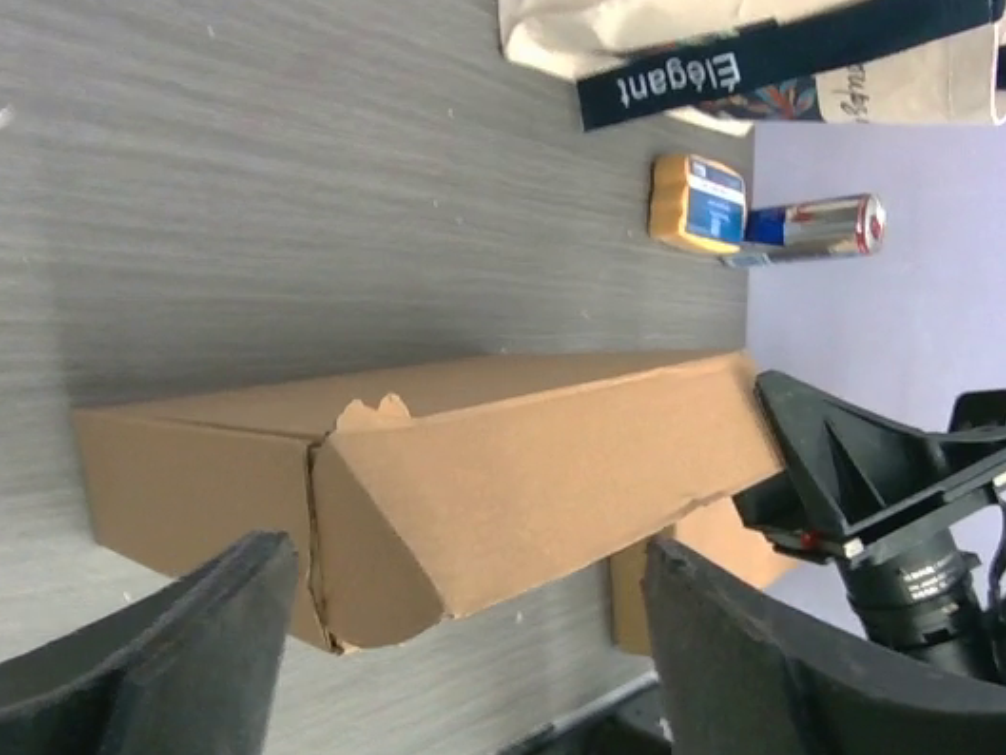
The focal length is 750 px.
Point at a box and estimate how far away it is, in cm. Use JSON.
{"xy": [436, 489], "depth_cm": 19.9}
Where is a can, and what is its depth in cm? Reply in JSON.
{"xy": [843, 223], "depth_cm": 62.8}
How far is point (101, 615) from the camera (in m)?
0.334
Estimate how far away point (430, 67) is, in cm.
44.2
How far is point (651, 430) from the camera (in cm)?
27.7
